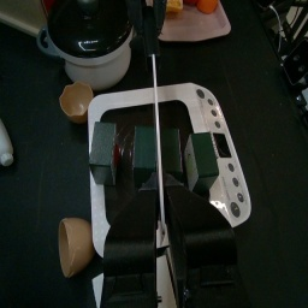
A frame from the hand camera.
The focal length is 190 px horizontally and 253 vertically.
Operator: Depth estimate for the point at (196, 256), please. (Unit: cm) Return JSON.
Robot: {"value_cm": 7.1}
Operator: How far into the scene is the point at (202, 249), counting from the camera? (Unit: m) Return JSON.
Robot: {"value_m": 0.071}
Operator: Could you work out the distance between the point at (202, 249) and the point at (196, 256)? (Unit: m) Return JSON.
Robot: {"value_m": 0.003}
